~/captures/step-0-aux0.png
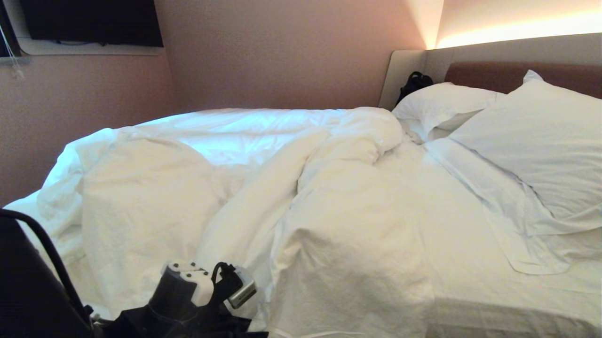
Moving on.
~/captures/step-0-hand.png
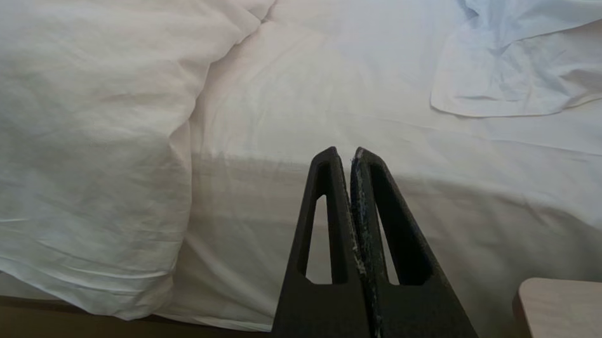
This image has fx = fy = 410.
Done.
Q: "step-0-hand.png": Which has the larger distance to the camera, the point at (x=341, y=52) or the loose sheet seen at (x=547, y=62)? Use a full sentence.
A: For the point at (x=341, y=52) versus the loose sheet seen at (x=547, y=62), the deeper object is the point at (x=341, y=52).
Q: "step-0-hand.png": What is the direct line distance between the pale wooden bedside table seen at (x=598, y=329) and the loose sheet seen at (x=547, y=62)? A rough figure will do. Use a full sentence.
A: The loose sheet seen at (x=547, y=62) lies at a distance from the pale wooden bedside table seen at (x=598, y=329) of about 26cm.
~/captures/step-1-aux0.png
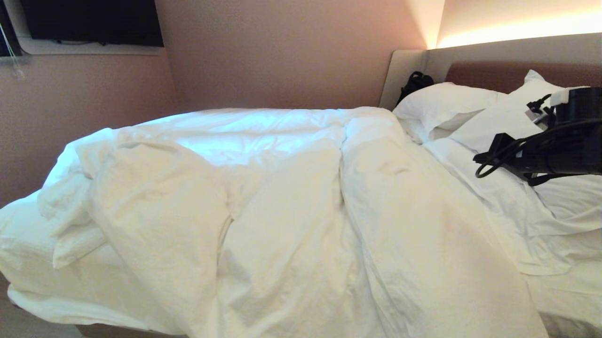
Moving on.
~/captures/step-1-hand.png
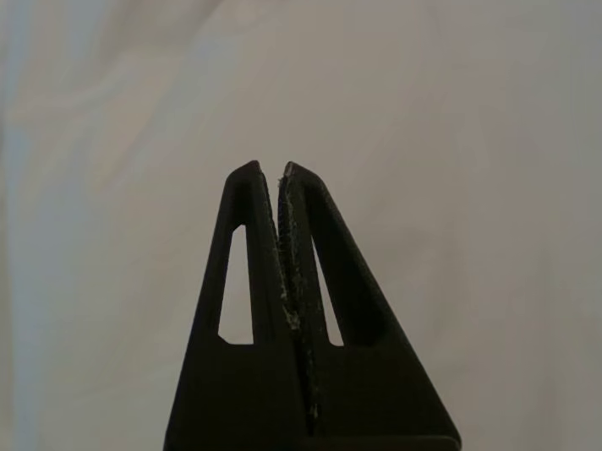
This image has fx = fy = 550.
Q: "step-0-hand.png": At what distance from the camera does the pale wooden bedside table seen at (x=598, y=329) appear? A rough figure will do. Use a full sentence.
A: Relative to the camera, the pale wooden bedside table seen at (x=598, y=329) sits at a depth of 27cm.
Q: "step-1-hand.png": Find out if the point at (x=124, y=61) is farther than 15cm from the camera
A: yep
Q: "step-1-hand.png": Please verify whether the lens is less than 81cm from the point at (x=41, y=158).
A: yep
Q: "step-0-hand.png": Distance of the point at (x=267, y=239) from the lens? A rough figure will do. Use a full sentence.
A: From the look of it, the point at (x=267, y=239) is 41cm from the camera.
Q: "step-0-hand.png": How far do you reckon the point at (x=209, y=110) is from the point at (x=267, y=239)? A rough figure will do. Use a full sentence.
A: From the point at (x=209, y=110) to the point at (x=267, y=239) it is 14cm.
